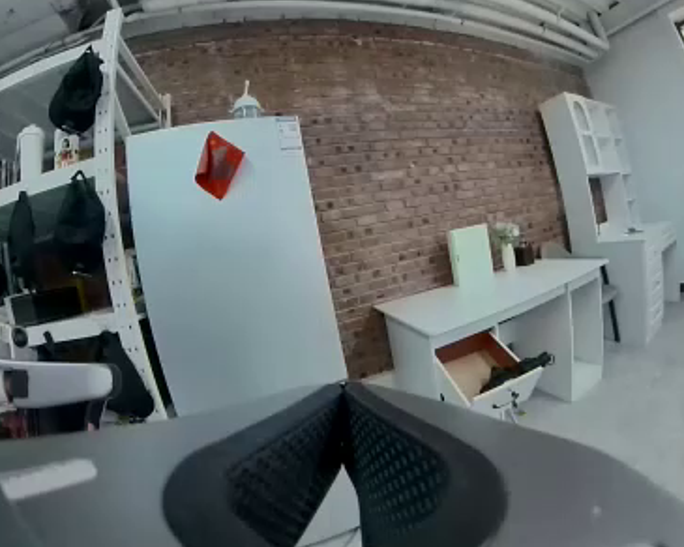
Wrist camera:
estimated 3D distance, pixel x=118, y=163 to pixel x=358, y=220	4 ft
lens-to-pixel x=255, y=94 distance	4 ft
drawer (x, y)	x=480, y=368
